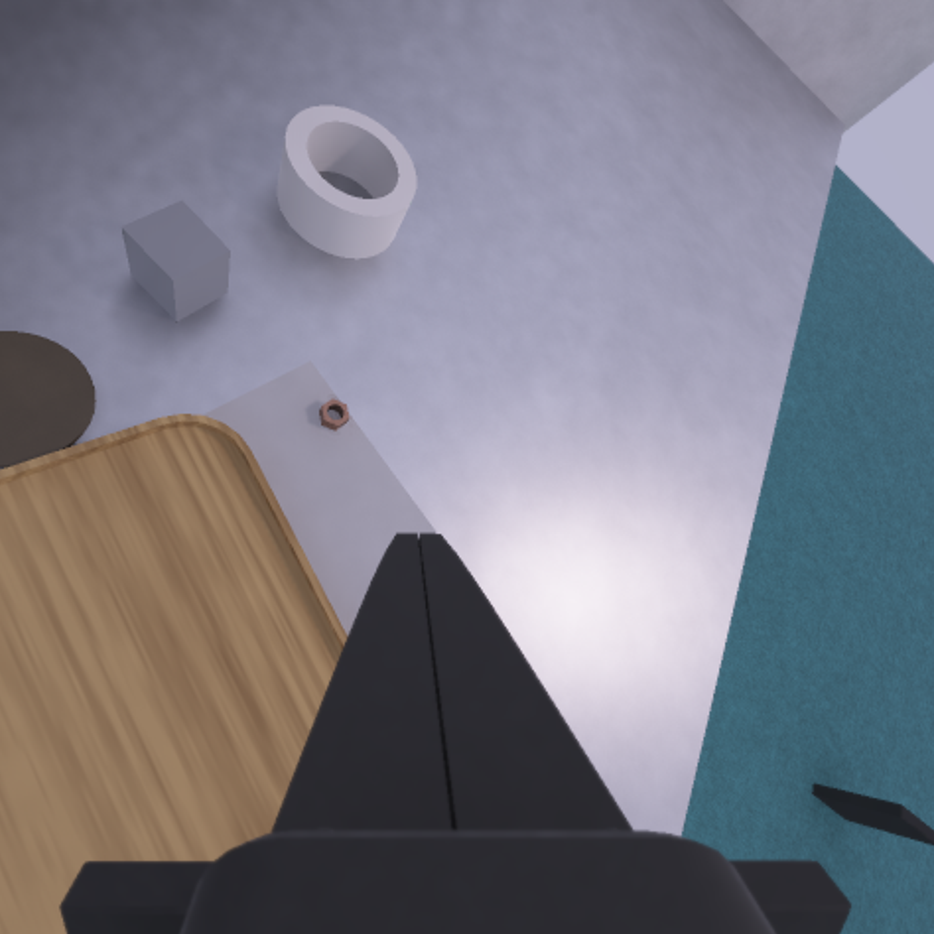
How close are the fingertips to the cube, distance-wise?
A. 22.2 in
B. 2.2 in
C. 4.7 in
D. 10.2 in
D. 10.2 in
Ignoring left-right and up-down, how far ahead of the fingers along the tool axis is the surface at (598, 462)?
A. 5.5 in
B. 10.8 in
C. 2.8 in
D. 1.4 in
B. 10.8 in
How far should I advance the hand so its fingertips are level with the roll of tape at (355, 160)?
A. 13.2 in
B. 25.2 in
A. 13.2 in
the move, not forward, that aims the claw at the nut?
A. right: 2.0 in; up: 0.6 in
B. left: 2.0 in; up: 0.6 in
B. left: 2.0 in; up: 0.6 in
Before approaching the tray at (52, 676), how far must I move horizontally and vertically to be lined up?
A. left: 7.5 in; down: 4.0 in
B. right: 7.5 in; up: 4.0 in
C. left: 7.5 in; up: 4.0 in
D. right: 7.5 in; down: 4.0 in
A. left: 7.5 in; down: 4.0 in
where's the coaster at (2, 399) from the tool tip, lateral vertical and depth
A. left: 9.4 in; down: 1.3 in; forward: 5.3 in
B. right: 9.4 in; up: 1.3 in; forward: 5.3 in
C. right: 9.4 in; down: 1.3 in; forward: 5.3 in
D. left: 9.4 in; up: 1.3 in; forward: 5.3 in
D. left: 9.4 in; up: 1.3 in; forward: 5.3 in
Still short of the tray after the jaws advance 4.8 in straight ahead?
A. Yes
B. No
B. No
